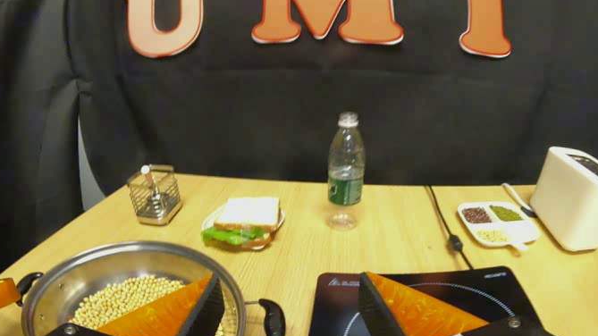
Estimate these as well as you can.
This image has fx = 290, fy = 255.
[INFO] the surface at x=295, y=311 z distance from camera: 0.30m
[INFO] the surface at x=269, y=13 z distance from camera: 0.56m
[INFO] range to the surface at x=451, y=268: 0.35m
